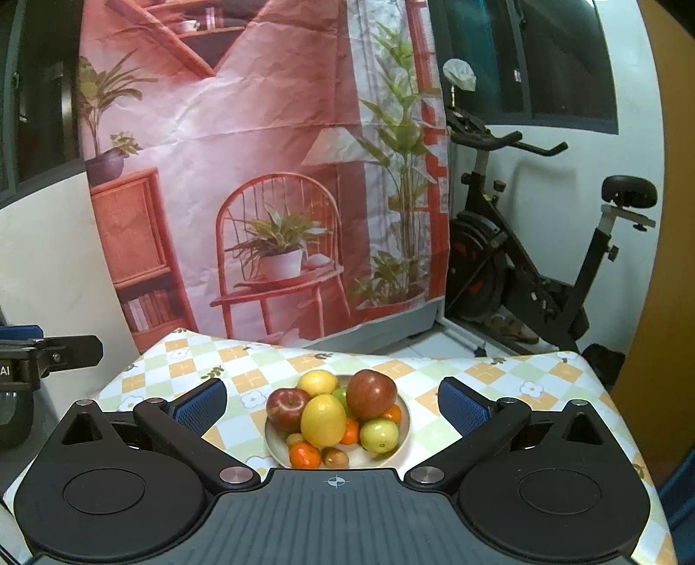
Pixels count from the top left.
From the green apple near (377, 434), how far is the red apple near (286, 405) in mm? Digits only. 120
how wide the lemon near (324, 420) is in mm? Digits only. 53
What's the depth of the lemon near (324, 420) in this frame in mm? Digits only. 351
